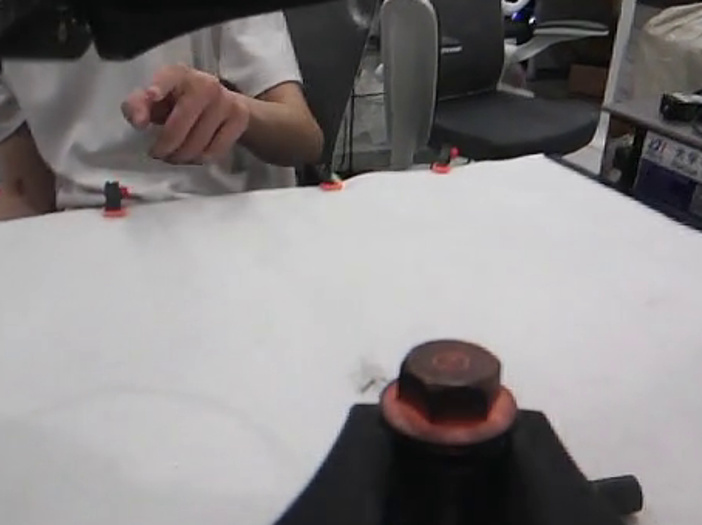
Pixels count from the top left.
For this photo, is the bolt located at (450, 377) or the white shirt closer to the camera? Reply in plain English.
Out of the bolt located at (450, 377) and the white shirt, closest to the camera is the bolt.
